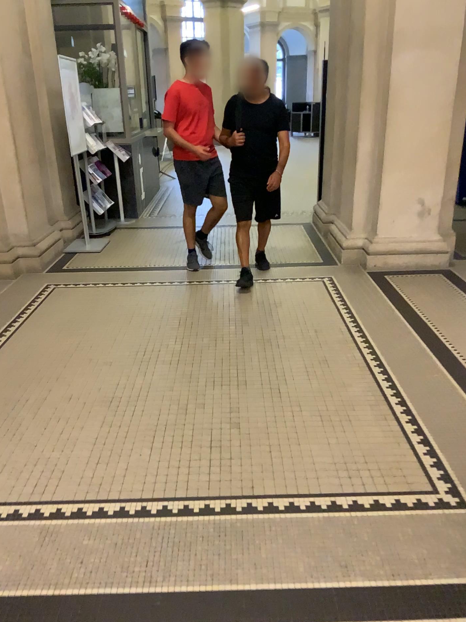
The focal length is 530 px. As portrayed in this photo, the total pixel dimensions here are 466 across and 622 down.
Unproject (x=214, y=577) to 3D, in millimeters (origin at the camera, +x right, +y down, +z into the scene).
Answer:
(-58, 864, 1721)

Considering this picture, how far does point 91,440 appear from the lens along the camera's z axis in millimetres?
2393

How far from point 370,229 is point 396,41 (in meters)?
1.50

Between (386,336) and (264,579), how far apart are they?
196 centimetres

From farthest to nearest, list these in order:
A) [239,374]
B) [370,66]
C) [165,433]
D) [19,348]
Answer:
[370,66] → [19,348] → [239,374] → [165,433]

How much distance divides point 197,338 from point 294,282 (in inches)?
50.8

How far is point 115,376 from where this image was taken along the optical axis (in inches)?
116

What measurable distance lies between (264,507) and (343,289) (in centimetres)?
247

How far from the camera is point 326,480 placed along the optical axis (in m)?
2.11

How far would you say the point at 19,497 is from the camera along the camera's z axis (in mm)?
2065

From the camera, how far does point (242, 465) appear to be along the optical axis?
2215 millimetres

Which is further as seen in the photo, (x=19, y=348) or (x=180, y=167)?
(x=180, y=167)

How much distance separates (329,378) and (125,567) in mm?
1503

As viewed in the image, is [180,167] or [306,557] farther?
[180,167]

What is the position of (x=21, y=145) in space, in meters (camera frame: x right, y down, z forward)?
(-1.82, -1.43, 4.53)

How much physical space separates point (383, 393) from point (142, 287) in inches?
90.4

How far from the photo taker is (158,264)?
488 cm

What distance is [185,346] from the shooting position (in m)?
3.27

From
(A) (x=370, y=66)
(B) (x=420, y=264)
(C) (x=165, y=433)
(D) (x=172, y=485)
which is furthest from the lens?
(B) (x=420, y=264)

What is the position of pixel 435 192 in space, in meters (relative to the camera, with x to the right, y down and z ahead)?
(1.71, -1.00, 4.44)

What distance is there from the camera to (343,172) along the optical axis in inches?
193

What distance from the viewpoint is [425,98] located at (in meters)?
4.18

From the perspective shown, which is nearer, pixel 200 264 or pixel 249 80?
pixel 249 80
